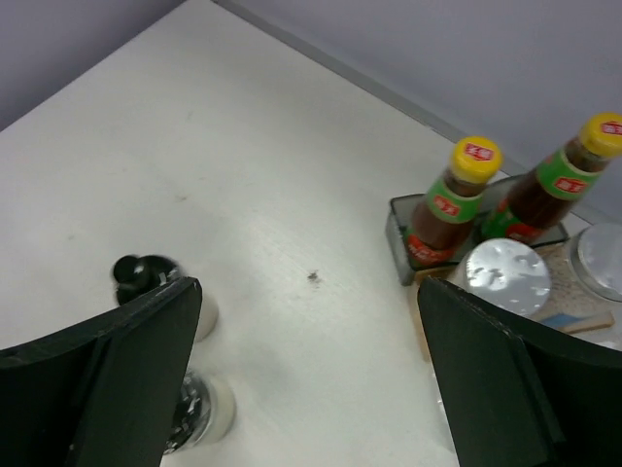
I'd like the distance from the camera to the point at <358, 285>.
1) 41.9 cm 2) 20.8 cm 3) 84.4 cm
1) 41.9 cm
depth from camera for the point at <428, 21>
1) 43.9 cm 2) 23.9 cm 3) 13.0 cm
1) 43.9 cm
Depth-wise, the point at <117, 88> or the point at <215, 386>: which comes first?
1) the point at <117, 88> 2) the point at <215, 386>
2) the point at <215, 386>
